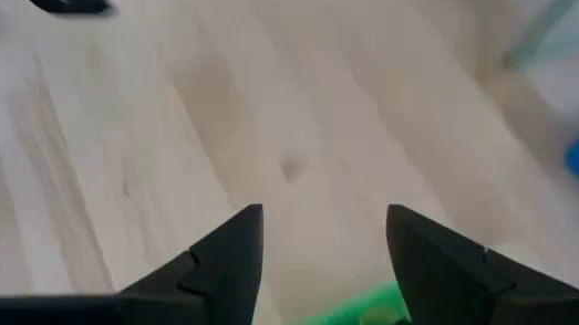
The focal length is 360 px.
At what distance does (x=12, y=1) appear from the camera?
329 millimetres

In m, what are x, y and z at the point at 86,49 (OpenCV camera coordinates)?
(-0.176, -0.099, 0.313)

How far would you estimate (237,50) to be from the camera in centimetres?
31.6

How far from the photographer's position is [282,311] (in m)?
0.242

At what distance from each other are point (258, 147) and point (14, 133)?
0.630ft

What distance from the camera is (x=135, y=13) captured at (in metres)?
0.328

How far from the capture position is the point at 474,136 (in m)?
0.291

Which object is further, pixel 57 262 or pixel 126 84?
pixel 126 84

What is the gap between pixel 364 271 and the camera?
0.252 m

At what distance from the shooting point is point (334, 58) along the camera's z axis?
1.034 feet

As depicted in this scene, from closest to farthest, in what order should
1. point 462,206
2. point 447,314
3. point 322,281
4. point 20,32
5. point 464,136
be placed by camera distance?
point 447,314, point 322,281, point 462,206, point 464,136, point 20,32

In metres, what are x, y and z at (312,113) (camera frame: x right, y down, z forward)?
(0.019, -0.041, 0.296)

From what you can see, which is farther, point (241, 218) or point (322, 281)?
point (322, 281)

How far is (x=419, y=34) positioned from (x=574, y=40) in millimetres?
148

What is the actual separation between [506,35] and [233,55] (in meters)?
0.254

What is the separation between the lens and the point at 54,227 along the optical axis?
0.259m

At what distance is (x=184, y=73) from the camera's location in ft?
1.005

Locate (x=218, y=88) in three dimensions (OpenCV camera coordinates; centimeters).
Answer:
(-5.9, -6.2, 30.2)

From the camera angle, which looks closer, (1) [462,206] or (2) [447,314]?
(2) [447,314]

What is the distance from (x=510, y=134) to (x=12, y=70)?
0.421 metres

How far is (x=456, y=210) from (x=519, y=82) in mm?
139

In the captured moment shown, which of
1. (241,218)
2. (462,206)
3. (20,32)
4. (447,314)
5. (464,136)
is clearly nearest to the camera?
(447,314)

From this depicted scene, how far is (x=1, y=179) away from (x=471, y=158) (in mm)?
362
